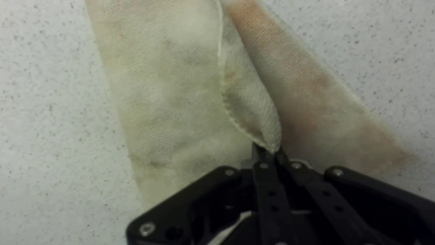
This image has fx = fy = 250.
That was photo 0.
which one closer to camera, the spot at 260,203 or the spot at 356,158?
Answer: The spot at 260,203.
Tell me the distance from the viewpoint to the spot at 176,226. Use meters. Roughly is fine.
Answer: 0.09 m.
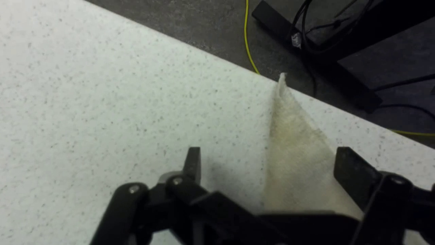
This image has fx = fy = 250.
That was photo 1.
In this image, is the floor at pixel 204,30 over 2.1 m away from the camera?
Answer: No.
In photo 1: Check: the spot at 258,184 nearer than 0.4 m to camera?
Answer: Yes.
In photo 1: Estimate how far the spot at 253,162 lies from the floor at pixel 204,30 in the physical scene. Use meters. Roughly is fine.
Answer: 0.93 m.
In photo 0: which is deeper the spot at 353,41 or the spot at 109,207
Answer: The spot at 109,207.
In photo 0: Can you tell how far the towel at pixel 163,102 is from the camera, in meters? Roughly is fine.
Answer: 0.19 m.
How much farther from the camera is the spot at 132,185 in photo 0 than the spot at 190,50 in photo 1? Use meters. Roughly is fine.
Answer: 0.03 m.
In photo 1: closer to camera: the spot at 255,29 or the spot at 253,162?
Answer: The spot at 253,162.
